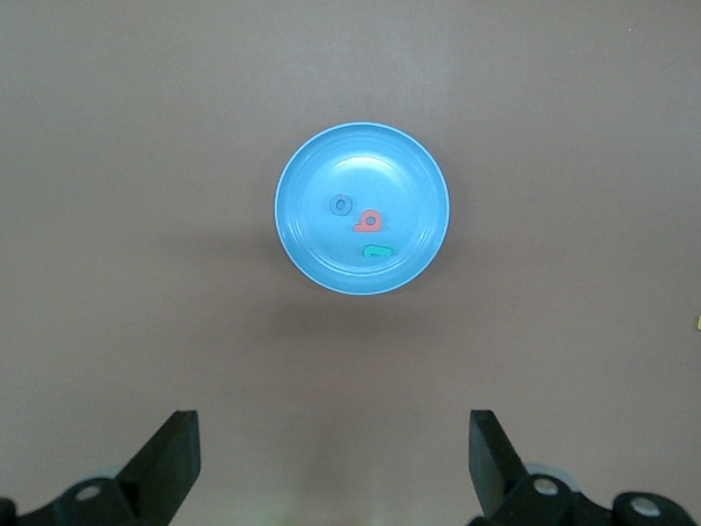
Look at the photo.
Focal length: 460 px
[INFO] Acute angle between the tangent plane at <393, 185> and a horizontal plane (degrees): 3
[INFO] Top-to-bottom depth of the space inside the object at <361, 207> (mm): 20
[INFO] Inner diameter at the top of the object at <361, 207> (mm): 186
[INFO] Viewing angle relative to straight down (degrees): 14
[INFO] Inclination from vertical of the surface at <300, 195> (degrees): 70
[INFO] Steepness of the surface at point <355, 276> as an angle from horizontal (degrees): 34
